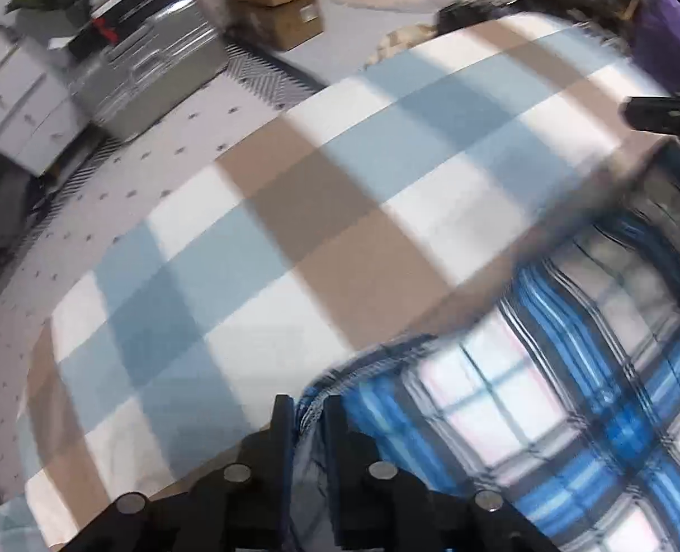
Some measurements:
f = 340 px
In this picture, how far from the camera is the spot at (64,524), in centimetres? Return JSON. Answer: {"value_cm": 13.0}
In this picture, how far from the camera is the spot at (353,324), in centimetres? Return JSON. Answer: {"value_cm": 16.1}
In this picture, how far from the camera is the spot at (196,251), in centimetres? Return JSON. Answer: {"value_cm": 18.3}
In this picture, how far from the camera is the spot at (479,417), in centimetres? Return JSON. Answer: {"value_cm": 11.8}
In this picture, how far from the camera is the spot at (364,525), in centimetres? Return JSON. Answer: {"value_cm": 6.2}
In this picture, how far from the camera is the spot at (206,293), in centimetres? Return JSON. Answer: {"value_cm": 17.4}
